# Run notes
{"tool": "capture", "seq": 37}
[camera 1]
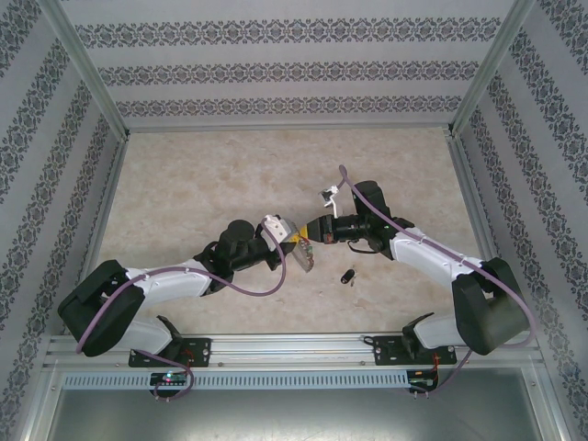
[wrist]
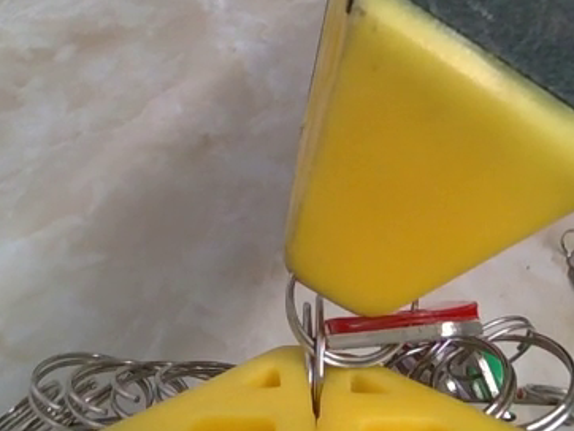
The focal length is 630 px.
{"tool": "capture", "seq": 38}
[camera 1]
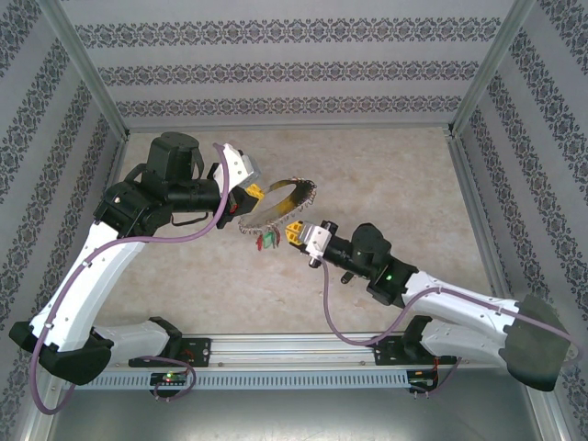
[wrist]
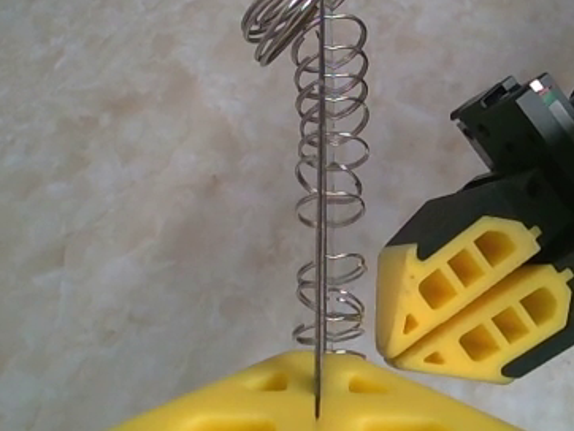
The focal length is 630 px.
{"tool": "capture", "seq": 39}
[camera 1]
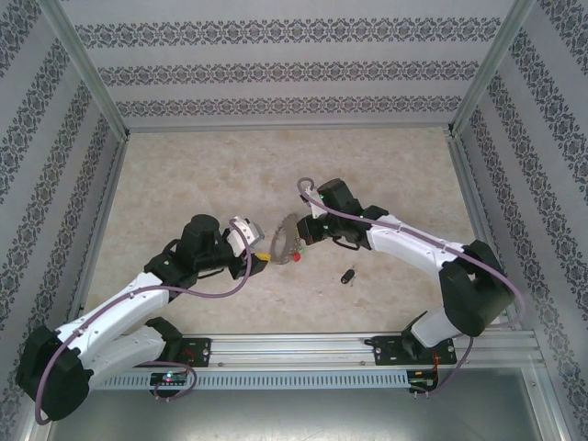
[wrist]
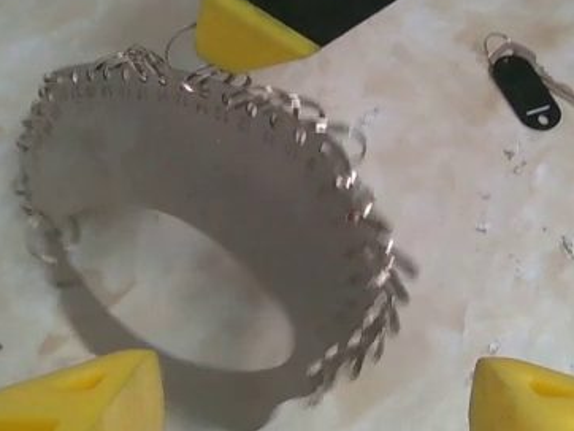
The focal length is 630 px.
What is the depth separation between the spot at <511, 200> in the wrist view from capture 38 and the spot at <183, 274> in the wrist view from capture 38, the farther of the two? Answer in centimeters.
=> About 31.1 centimetres.
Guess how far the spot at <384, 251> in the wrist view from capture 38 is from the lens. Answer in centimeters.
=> About 22.5 centimetres.
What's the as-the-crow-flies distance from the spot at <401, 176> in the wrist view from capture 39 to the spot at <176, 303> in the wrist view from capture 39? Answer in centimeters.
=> About 11.8 centimetres.
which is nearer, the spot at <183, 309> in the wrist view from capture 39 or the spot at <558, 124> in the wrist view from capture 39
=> The spot at <183, 309> in the wrist view from capture 39.
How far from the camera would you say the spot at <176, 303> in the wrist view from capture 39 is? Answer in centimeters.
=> About 26.6 centimetres.
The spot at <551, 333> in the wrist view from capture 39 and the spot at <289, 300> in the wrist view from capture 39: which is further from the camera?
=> The spot at <551, 333> in the wrist view from capture 39.
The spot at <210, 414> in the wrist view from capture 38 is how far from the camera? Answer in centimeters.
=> About 7.5 centimetres.
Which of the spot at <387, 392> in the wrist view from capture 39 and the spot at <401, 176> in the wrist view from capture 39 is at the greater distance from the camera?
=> The spot at <401, 176> in the wrist view from capture 39.
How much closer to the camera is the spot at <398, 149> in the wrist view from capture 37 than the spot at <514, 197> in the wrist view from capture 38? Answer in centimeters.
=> 13.4 centimetres.
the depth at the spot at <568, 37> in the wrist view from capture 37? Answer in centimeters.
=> About 6.2 centimetres.
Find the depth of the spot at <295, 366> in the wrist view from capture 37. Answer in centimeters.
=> About 8.7 centimetres.
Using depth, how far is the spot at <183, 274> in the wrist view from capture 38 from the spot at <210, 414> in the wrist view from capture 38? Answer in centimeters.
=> About 44.4 centimetres.
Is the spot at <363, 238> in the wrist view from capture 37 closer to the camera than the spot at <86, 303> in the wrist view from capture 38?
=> Yes.
